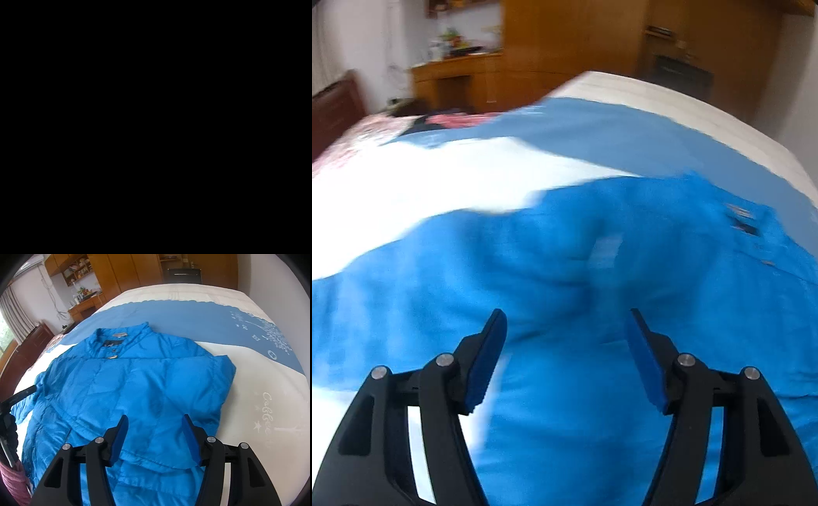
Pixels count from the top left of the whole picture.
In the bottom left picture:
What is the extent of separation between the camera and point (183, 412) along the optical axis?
0.449ft

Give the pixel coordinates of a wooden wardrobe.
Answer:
(125, 271)

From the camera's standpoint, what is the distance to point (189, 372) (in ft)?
0.49

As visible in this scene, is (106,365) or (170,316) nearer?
(106,365)

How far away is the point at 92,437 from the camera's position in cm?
14.2

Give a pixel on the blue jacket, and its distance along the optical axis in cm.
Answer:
[135, 389], 16.4 cm

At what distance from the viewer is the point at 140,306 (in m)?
0.41

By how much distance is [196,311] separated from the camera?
313mm

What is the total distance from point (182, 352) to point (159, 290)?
2.032ft

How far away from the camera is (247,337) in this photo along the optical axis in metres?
0.22

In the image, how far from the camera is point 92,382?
0.626 ft

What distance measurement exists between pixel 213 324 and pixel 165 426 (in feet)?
0.94

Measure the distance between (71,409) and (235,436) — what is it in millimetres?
264

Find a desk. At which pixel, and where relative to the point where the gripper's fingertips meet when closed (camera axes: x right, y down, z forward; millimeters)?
(85,306), offset (-1467, -1682, 1645)

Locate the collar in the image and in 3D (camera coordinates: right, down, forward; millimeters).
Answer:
[120,335], at (-92, -131, 286)

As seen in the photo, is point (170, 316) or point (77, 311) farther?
point (77, 311)

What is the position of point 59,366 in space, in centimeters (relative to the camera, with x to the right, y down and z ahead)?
(-25.8, -4.8, 23.9)

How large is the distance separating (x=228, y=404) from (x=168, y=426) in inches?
3.84

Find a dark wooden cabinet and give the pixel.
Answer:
(28, 347)

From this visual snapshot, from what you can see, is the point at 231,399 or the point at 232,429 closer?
the point at 232,429

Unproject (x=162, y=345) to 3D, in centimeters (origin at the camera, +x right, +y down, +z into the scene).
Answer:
(1.5, -7.4, 21.7)

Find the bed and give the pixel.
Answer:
(261,409)

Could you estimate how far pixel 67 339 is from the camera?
0.42 m
